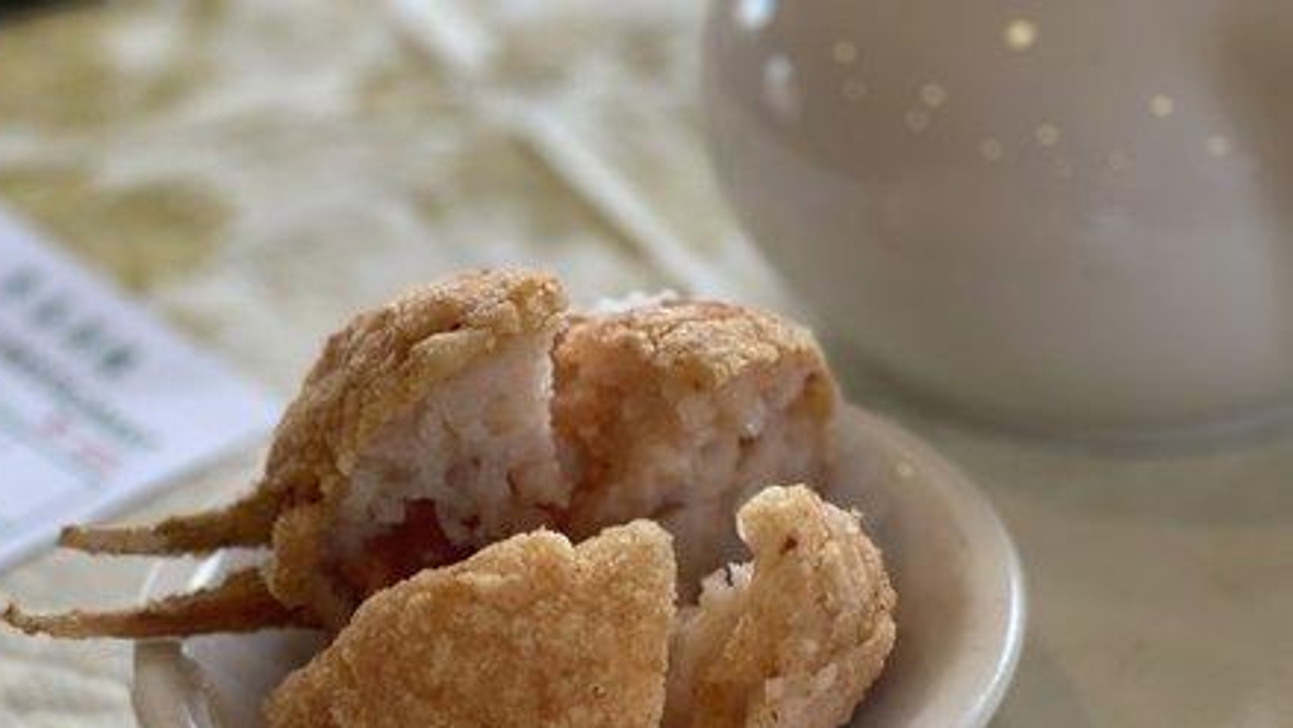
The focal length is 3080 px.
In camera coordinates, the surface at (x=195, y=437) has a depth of 53 centimetres.
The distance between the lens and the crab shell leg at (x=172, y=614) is 41 centimetres.
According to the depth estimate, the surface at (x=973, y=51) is 45 centimetres from the camera.
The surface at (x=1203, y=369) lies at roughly 46 centimetres from the camera.
